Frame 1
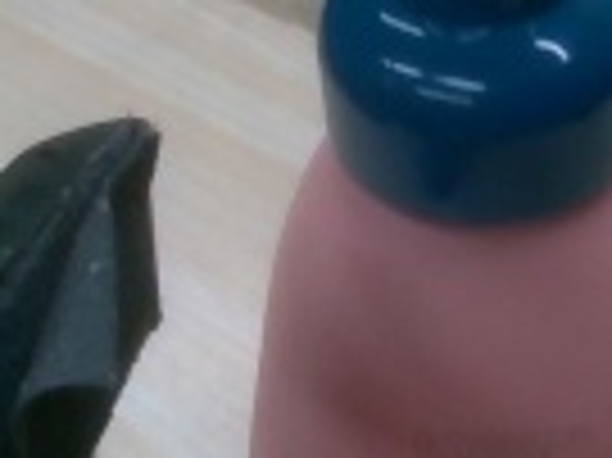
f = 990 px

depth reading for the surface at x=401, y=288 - 0.113 meters.
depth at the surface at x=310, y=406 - 0.128 meters.
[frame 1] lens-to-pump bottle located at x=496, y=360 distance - 0.112 meters.
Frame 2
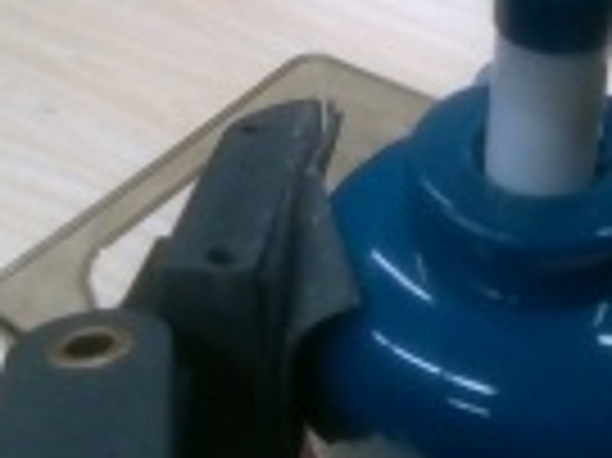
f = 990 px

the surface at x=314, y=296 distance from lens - 0.079 meters.
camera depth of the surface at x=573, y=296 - 0.073 meters.
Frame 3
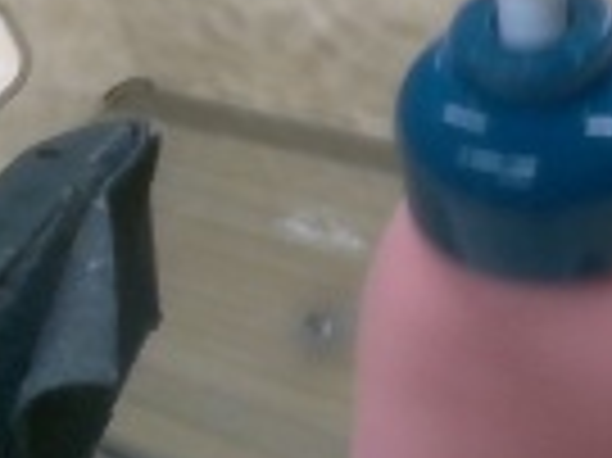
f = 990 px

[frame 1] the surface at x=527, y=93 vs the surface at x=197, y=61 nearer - The surface at x=527, y=93.
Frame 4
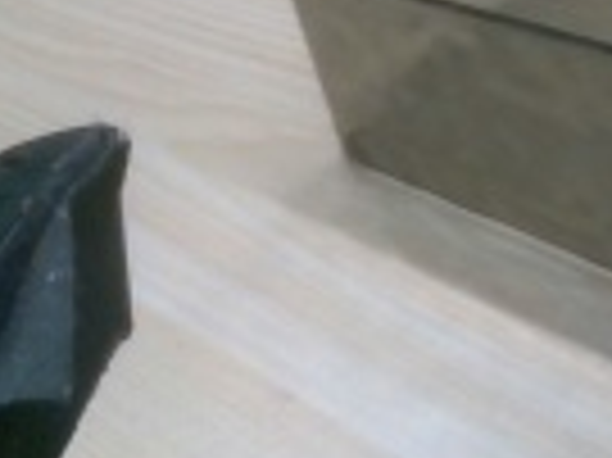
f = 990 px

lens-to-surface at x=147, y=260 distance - 0.309 meters.
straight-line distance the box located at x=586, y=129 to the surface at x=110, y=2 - 0.268 meters.
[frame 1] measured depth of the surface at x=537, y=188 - 0.103 meters.
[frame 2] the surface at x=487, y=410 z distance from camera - 0.073 meters.
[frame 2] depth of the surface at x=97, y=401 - 0.065 meters.
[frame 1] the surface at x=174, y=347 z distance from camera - 0.243 meters.
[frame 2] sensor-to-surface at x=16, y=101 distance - 0.505 meters.
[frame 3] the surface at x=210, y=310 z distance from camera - 0.286 meters.
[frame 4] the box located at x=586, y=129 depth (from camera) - 0.223 meters.
